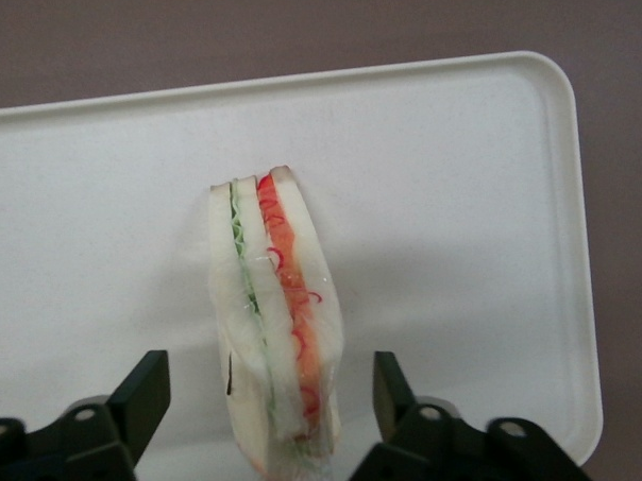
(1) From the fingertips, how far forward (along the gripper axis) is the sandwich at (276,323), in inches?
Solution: 0.3 inches.
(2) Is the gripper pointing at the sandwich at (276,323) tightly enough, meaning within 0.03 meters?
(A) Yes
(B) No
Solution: A
